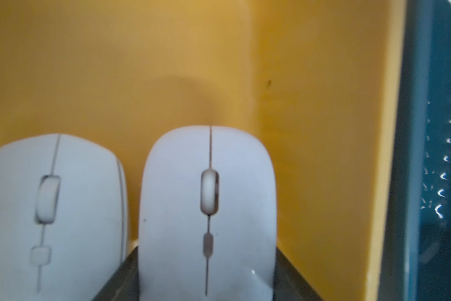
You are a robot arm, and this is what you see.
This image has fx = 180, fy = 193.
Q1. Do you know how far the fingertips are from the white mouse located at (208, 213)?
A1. About 36 mm.

